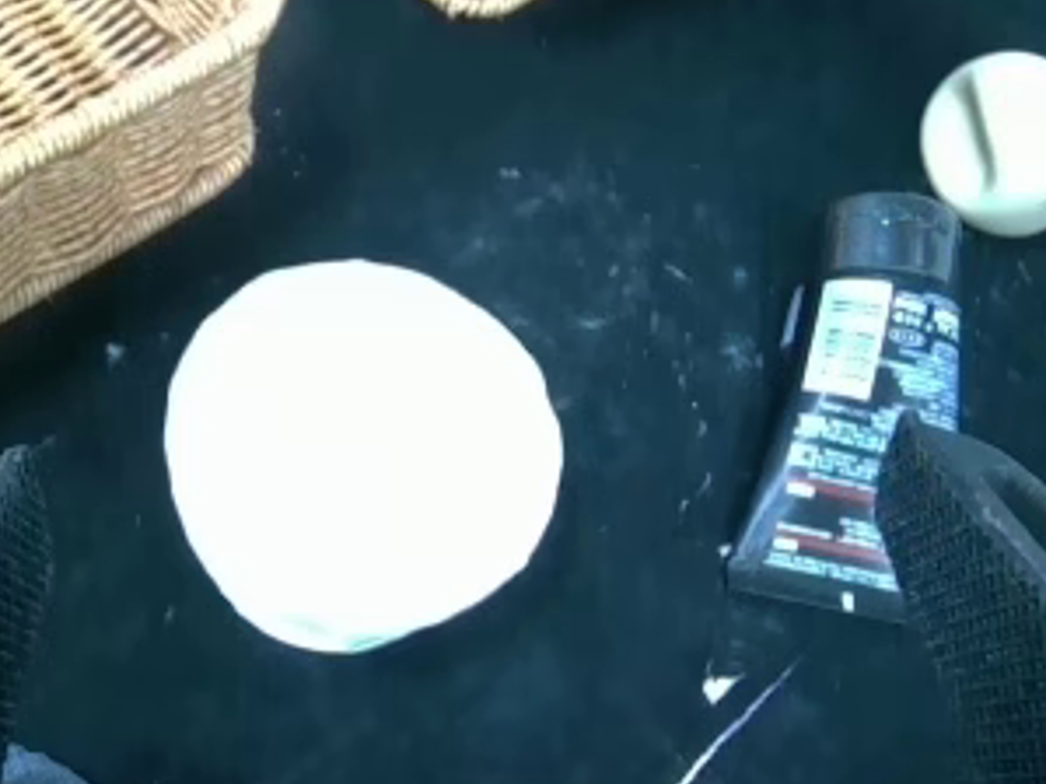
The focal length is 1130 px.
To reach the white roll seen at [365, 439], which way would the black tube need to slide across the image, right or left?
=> Left.
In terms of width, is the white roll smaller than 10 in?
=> Yes.
